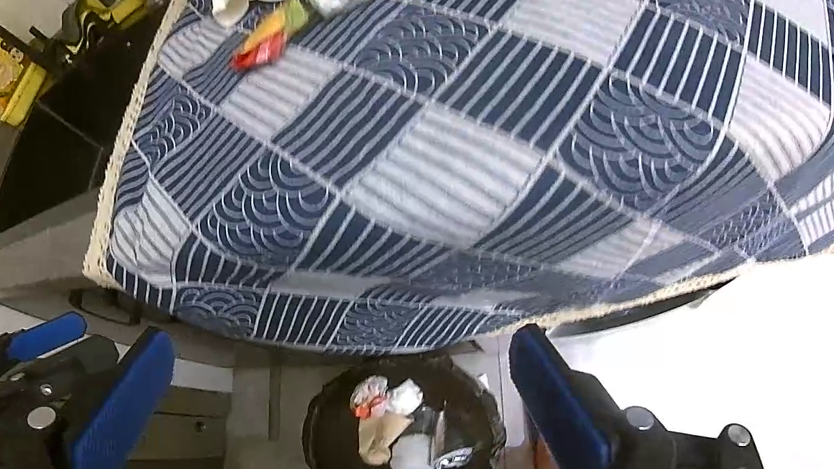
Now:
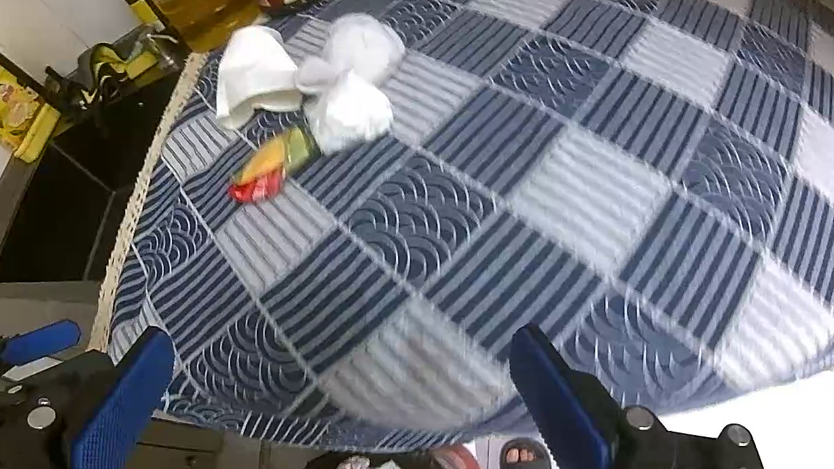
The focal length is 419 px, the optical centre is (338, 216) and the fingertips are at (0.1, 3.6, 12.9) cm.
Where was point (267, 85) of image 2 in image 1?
out of view
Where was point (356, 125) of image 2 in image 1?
out of view
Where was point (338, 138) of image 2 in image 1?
out of view
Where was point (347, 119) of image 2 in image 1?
out of view
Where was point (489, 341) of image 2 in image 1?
[508, 125]
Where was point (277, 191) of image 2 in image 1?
[279, 55]
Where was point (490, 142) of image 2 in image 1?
out of view
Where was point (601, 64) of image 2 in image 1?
out of view
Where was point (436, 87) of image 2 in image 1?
out of view
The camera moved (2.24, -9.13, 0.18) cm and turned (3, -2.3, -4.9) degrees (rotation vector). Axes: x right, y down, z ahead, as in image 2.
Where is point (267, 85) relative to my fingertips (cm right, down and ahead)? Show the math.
Same point in image 1: out of view, so can't triangulate
Estimated depth ≈ 33.2 cm
Right of the camera ≈ -5.8 cm
Down from the camera ≈ -10.9 cm
From the fingertips = (right, down, depth) − fingertips = (-5.8, -10.9, 33.2) − (0.1, 3.6, 12.9) = (-5.9, -14.5, 20.3) cm
Would the fingertips close on that exact spot? no
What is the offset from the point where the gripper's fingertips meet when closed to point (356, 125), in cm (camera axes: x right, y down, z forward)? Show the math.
Same point in image 1: out of view, so can't triangulate
Estimated depth ≈ 27.4 cm
Right of the camera ≈ 1.2 cm
Down from the camera ≈ -6.1 cm
From the fingertips = (right, down, depth) − fingertips = (1.2, -6.1, 27.4) − (0.1, 3.6, 12.9) = (1.1, -9.7, 14.5) cm
Would the fingertips close on that exact spot? no
